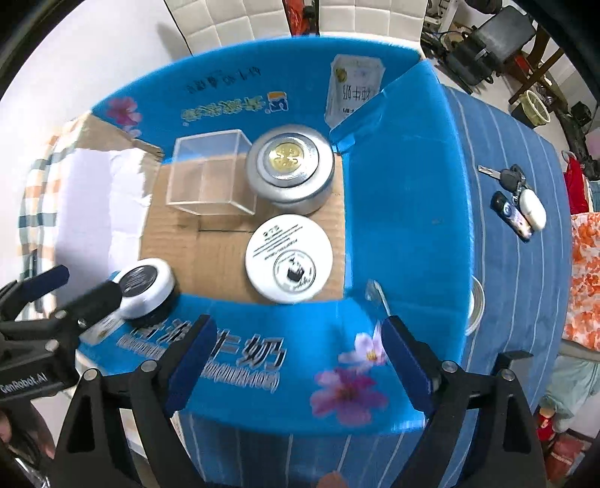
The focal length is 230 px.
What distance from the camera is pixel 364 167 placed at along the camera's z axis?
0.18m

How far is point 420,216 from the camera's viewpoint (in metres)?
0.13

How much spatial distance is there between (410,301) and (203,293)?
0.617 ft

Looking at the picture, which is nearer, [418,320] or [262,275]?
[418,320]

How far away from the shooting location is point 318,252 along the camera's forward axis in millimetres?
165

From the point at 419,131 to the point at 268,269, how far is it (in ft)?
0.47

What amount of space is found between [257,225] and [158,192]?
134 mm

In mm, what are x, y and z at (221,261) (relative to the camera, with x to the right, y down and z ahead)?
(-75, 7, 218)

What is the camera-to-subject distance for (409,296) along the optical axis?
0.13m

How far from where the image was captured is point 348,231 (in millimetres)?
200

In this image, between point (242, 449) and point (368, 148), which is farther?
point (242, 449)

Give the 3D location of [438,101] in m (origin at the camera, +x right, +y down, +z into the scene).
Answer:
(0.088, -0.095, 0.100)

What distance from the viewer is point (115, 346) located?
0.462ft

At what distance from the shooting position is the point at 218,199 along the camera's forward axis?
16.2 cm

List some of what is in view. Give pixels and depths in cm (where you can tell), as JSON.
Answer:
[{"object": "blue cardboard box", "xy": [405, 210], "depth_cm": 13.9}, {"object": "white cream jar", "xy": [289, 259], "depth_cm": 16.7}, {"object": "silver round tin", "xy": [291, 169], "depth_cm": 15.4}, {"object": "blue striped cloth", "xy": [518, 262]}, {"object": "fob", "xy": [510, 181]}, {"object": "clear plastic cube", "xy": [210, 172]}]

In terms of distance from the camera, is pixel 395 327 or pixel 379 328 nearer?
pixel 395 327

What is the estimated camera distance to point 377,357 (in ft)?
0.46

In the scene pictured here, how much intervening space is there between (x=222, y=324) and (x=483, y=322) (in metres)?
0.27
